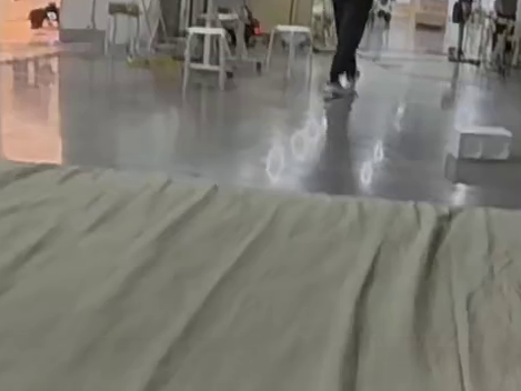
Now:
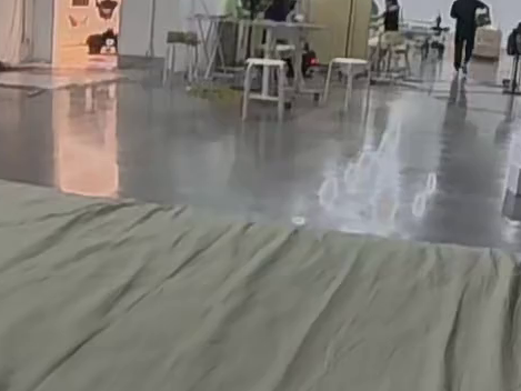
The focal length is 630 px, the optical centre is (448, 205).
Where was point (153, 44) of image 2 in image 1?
[95, 17]
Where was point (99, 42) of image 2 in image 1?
[41, 16]
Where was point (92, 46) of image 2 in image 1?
[34, 20]
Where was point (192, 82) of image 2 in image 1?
[134, 54]
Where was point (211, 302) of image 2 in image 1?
[121, 258]
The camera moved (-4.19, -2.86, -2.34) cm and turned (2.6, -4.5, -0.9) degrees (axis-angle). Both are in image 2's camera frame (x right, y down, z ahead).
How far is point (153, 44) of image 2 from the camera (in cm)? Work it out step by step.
Same point in image 1: (95, 17)
Lens distortion: too large to triangulate
Depth by eye ≈ 661.1 cm
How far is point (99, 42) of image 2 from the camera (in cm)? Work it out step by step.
Same point in image 1: (41, 16)
Lens distortion: too large to triangulate
Depth by eye ≈ 673.6 cm
